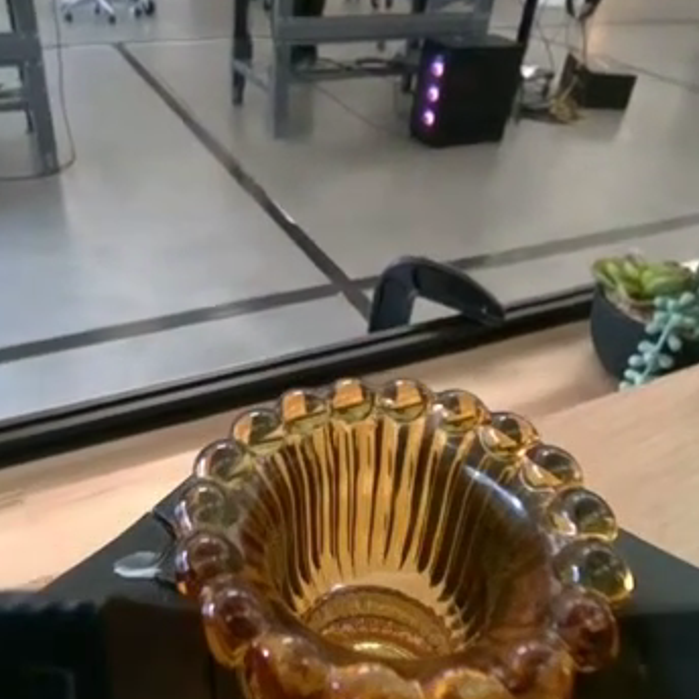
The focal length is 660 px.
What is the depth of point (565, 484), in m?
0.078
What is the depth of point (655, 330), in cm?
41.9
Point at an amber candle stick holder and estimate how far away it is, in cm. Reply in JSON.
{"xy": [405, 578], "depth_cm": 8.9}
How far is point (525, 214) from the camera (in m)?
2.805
